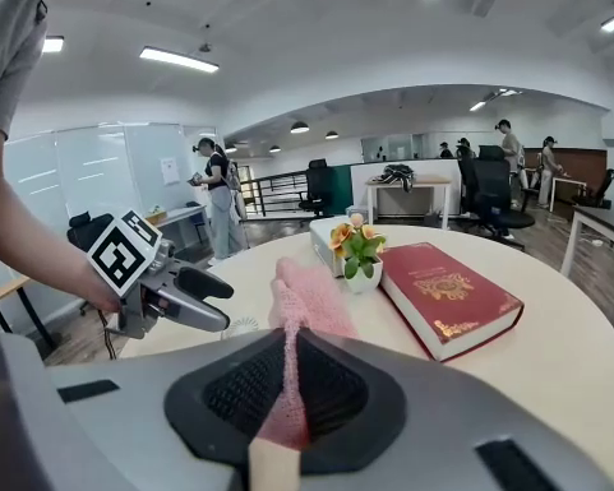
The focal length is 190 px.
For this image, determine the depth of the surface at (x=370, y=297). The surface at (x=370, y=297) has a depth from the camera of 0.37 m.
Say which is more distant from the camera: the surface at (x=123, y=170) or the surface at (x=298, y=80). Of the surface at (x=123, y=170) and the surface at (x=298, y=80), the more distant from the viewpoint is the surface at (x=298, y=80).
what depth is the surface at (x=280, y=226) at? The picture puts the surface at (x=280, y=226) at a depth of 3.80 m.
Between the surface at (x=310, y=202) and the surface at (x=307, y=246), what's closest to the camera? When the surface at (x=310, y=202) and the surface at (x=307, y=246) are compared by distance to the camera, the closer is the surface at (x=307, y=246).
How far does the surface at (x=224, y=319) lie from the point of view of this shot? The distance from the camera to the surface at (x=224, y=319) is 0.22 m.
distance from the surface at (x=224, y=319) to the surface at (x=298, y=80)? The segment joining the surface at (x=224, y=319) and the surface at (x=298, y=80) has a length of 4.02 m.
